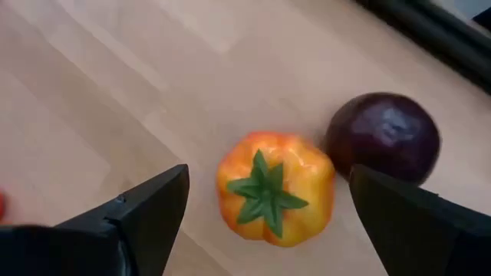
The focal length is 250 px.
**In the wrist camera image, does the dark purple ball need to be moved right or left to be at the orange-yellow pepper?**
left

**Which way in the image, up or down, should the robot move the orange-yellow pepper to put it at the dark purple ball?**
up

